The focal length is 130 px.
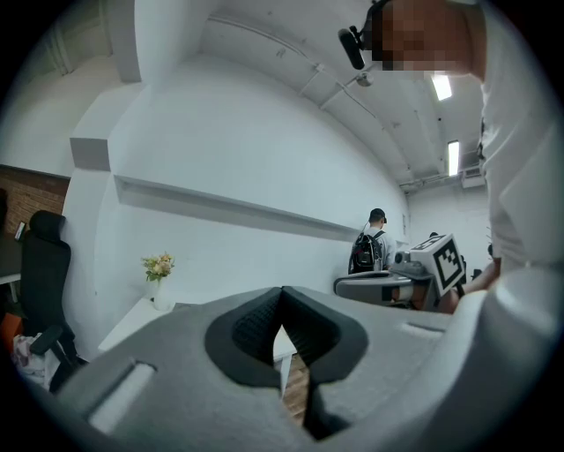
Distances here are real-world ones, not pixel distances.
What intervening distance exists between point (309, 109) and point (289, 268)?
1.919 meters

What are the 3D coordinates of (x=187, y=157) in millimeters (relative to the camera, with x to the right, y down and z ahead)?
(-613, -437, 703)

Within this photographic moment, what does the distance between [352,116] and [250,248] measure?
7.609ft

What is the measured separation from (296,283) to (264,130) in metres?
1.436

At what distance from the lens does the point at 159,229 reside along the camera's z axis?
2.359 feet

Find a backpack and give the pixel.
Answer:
[368,248]

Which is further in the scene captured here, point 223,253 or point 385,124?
point 385,124

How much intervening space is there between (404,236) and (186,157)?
4.625 m

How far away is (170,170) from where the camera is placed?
2.131 ft

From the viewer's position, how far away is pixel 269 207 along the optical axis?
38.29 inches

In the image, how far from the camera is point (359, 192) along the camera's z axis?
1.680 meters

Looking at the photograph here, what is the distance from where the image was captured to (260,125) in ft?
3.269

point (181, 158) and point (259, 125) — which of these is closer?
point (181, 158)

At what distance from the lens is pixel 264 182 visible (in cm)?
96.5

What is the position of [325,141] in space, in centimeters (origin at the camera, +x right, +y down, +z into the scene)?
(53.0, -100.8, 141.9)

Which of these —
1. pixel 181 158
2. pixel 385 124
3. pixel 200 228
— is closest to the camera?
pixel 181 158

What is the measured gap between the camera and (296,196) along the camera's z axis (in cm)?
109.9

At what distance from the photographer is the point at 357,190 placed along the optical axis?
1.644 m
